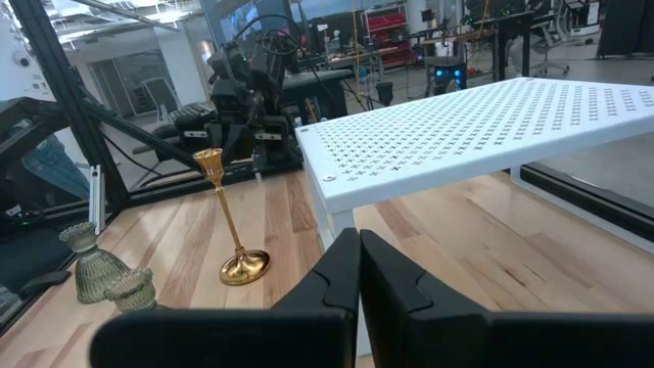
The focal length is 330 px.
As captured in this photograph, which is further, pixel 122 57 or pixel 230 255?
pixel 122 57

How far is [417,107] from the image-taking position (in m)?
0.399

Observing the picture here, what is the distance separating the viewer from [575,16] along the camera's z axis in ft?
15.593

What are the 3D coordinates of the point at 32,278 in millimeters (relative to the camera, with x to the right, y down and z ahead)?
(-455, 142, 509)

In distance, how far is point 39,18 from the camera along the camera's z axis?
1.938 feet

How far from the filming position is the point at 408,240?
42.0cm

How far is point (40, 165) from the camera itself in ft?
5.082

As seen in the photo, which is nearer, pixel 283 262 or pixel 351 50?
pixel 283 262

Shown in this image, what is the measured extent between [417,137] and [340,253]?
0.761 ft

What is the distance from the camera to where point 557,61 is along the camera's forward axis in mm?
4574

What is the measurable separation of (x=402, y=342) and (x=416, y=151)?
0.701 feet

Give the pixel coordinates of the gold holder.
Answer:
[230,225]

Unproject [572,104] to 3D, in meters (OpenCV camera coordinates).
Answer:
(0.220, -0.073, 0.297)

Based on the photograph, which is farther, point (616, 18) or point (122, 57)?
point (616, 18)

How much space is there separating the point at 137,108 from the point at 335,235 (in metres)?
4.445

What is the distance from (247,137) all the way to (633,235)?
20.60 inches

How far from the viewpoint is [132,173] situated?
32.88 inches

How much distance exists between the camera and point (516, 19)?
4035 millimetres
